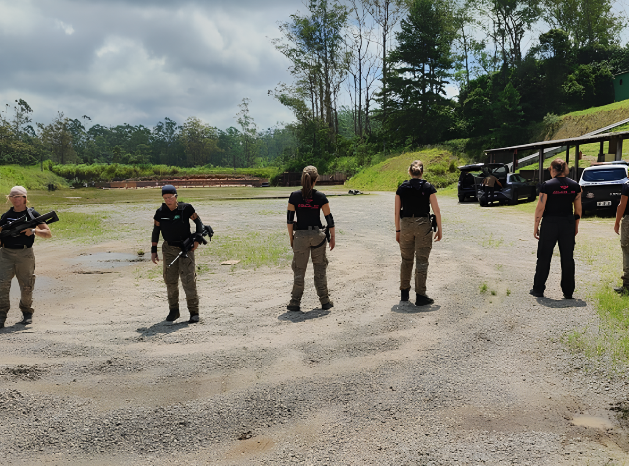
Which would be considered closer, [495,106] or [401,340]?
[401,340]

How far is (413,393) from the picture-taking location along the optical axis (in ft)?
16.0

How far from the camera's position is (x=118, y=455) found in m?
3.95

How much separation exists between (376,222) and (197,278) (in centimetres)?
972

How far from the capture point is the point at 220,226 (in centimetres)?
1925

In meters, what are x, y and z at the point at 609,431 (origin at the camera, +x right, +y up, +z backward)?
(2.31, -1.56, -4.19)

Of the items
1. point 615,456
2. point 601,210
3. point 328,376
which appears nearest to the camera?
point 615,456

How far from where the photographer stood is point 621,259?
10719 millimetres

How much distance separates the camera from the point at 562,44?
2169 inches

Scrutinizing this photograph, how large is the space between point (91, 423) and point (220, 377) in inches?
52.2

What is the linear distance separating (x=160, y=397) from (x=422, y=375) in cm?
255

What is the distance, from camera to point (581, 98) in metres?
53.3

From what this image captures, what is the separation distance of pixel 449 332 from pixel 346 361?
160 centimetres

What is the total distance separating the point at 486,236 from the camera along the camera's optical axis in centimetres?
1466

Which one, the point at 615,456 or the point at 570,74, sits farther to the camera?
the point at 570,74

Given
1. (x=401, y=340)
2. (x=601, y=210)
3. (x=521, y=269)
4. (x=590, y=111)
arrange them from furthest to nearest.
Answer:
1. (x=590, y=111)
2. (x=601, y=210)
3. (x=521, y=269)
4. (x=401, y=340)

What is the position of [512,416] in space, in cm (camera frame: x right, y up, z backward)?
(165, -154, -444)

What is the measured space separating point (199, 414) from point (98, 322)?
3.61 metres

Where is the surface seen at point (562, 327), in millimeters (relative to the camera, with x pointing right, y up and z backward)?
(3043, -1160, -6537)

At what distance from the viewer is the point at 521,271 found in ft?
32.7

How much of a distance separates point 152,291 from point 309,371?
4909 mm

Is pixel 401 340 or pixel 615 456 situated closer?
pixel 615 456

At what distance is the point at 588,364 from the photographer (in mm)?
5407
